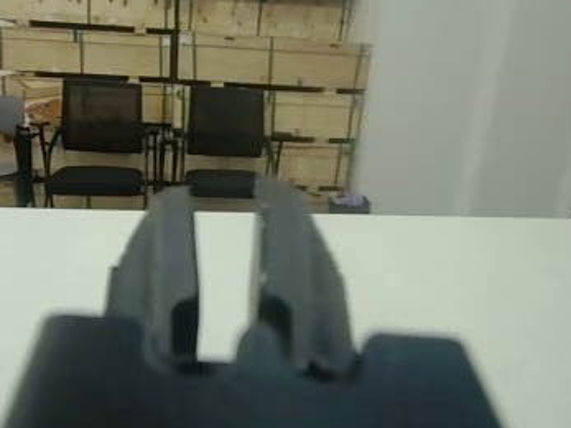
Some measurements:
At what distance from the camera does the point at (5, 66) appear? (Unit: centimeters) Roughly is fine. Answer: Approx. 272 centimeters
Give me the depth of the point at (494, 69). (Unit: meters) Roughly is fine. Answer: Approx. 2.65 meters
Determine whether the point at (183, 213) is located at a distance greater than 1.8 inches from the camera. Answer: Yes
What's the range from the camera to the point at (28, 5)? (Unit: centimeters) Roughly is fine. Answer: Approx. 268 centimeters
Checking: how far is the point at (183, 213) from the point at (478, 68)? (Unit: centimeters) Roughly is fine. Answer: Approx. 289 centimeters
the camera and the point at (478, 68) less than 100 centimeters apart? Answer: No
